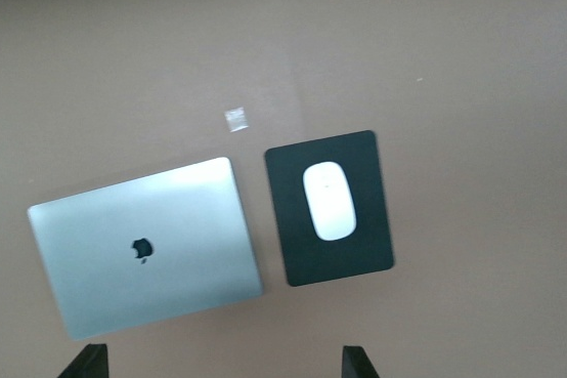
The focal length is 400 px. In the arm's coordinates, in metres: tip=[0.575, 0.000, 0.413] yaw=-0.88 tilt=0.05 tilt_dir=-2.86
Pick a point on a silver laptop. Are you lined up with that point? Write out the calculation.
Silver laptop: at (148, 249)
Where the gripper would land: (250, 209)
Error right in the image ≈ -0.148 m
Error up in the image ≈ -0.055 m
Image right, in the arm's axes = (cos(yaw), sin(yaw)) = (cos(-0.88), sin(-0.88)) = (0.637, -0.771)
Image up, in the arm's axes = (-sin(yaw), cos(yaw)) = (0.771, 0.637)
Move = error right × image right + error up × image up = -0.148 × (0.637, -0.771) + (-0.055) × (0.771, 0.637) = (-0.137, 0.079) m
New position = tip + move = (0.575, 0.000) + (-0.137, 0.079) = (0.438, 0.079) m
Length of the move = √((-0.137)² + 0.079²) = 0.158 m
Lined up (within 0.02 m)? 0.158 ≥ 0.02, so no
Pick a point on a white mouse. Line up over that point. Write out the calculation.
White mouse: at (328, 195)
Where the gripper would land: (250, 209)
Error right in the image ≈ 0.112 m
Error up in the image ≈ 0.019 m
Image right, in the arm's axes = (cos(yaw), sin(yaw)) = (cos(-0.88), sin(-0.88)) = (0.637, -0.771)
Image up, in the arm's axes = (-sin(yaw), cos(yaw)) = (0.771, 0.637)
Move = error right × image right + error up × image up = 0.112 × (0.637, -0.771) + 0.019 × (0.771, 0.637) = (0.086, -0.074) m
New position = tip + move = (0.575, 0.000) + (0.086, -0.074) = (0.661, -0.074) m
Length of the move = √(0.086² + (-0.074)²) = 0.113 m
Lined up before moving (within 0.02 m)? 0.113 ≥ 0.02, so no
